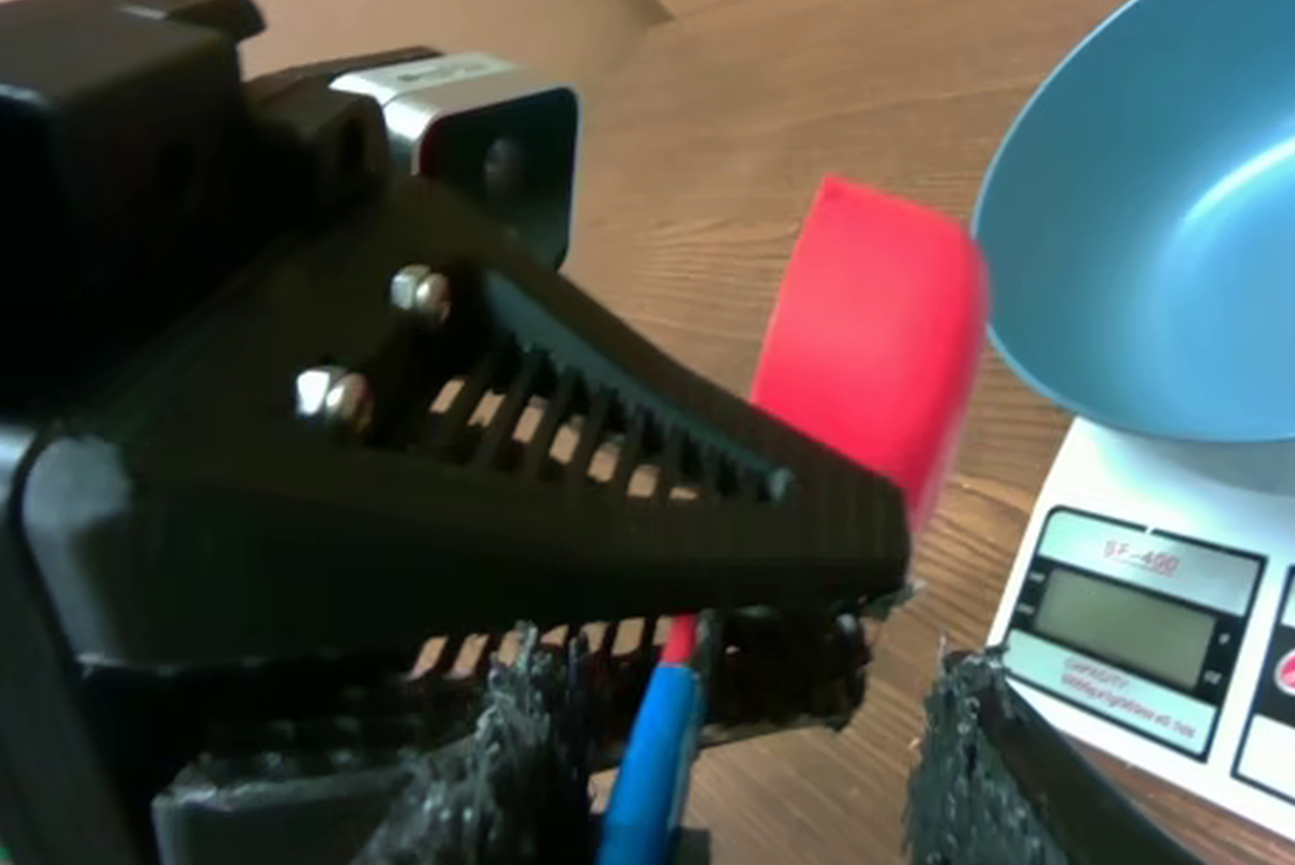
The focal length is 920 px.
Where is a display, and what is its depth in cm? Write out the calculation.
Pixel: (1138, 629)
Endpoints: (1045, 594), (1203, 654)
Span in the image = sqrt((1203 - 1045)^2 + (654 - 594)^2) = 169 px
Real span ≈ 4.8 cm
Distance = focal length * real span / span in the image = 920 * 4.8 / 169 = 26.1 cm
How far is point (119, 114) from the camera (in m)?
0.079
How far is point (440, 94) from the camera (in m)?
0.146
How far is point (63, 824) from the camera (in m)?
0.086
